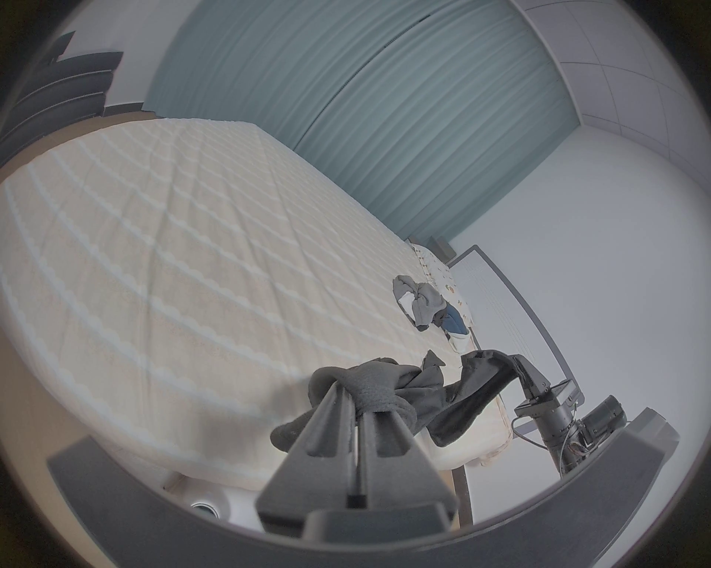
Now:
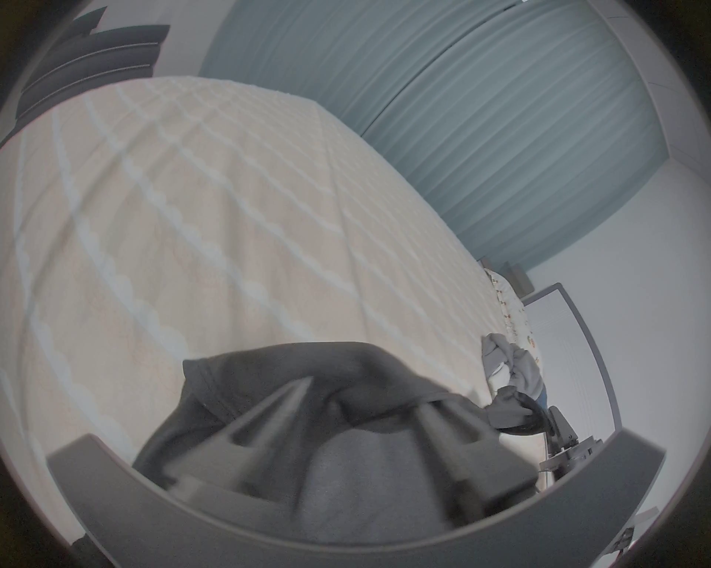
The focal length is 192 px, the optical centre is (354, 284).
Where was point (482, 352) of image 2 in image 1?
[393, 288]
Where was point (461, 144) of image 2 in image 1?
[378, 146]
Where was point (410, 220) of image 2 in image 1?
[333, 211]
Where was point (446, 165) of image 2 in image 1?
[366, 164]
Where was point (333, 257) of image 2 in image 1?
[285, 231]
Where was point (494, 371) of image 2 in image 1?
[402, 295]
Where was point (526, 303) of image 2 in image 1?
[449, 266]
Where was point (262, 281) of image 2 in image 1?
[257, 239]
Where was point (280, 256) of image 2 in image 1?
[262, 231]
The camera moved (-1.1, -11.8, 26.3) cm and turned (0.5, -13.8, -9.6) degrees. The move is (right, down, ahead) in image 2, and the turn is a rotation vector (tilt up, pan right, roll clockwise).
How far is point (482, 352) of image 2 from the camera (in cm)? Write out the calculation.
Same point in image 1: (393, 288)
Lens distortion: too large to triangulate
Depth by eye ≈ 42.9 cm
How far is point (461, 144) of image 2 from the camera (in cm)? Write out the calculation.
Same point in image 1: (378, 146)
Lens distortion: too large to triangulate
Depth by eye ≈ 94.2 cm
